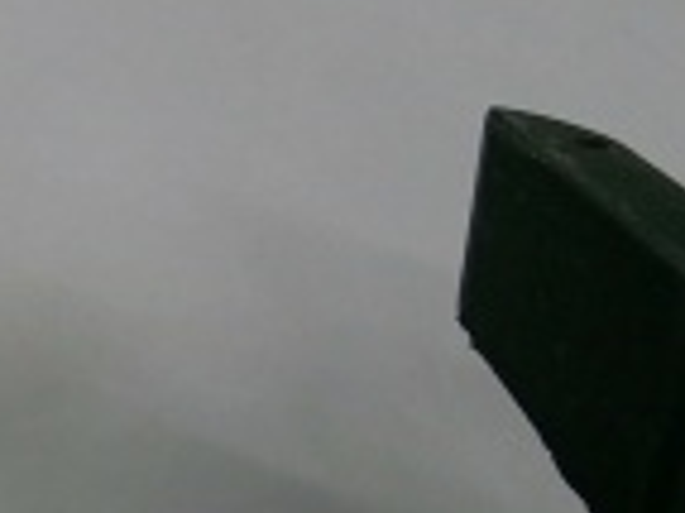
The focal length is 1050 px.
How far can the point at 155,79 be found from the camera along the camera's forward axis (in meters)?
0.16

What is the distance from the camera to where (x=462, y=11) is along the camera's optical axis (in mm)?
182

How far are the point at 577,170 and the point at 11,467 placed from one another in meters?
0.07

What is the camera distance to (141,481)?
0.12 m

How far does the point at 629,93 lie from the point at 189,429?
3.75 inches

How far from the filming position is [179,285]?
0.14 m

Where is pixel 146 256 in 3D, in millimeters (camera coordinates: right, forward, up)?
(-26, 138, 0)

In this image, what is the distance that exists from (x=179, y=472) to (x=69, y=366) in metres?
0.02

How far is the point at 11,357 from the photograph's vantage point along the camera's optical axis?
0.12 meters

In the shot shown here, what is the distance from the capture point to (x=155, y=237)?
140 millimetres

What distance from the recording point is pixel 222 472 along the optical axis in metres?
0.12

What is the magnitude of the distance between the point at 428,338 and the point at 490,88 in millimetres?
49

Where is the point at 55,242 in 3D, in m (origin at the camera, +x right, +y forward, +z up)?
(-0.038, 0.135, 0.002)

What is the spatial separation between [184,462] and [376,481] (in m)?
0.02

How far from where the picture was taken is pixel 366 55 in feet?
0.56

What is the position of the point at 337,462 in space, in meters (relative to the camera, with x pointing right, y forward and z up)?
(-0.001, 0.129, -0.024)

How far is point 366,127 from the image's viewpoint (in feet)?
0.53
